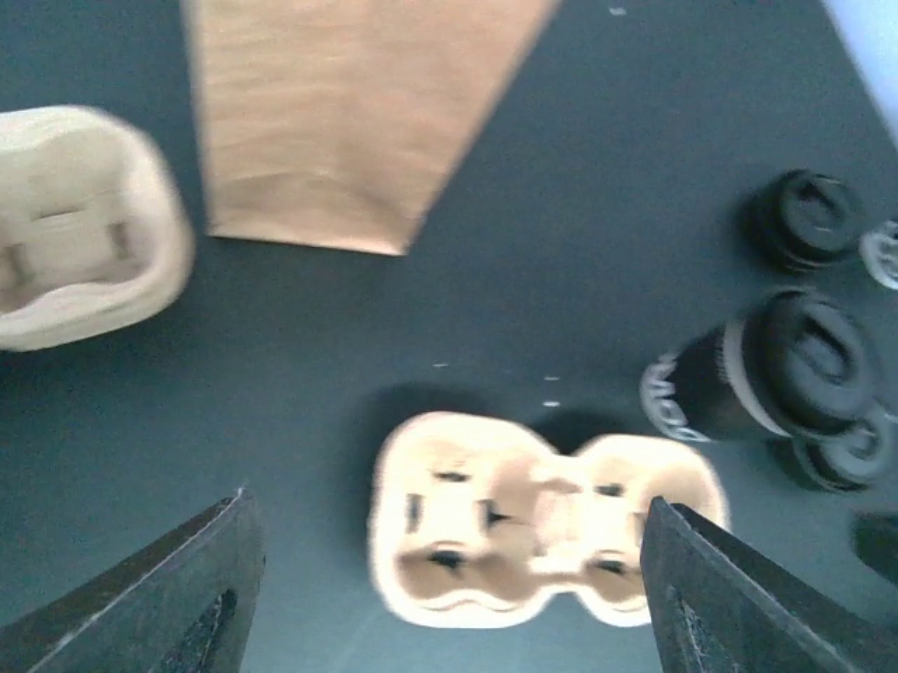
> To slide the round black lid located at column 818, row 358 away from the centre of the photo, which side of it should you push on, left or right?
left
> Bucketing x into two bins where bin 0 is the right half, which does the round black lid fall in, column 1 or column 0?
column 0
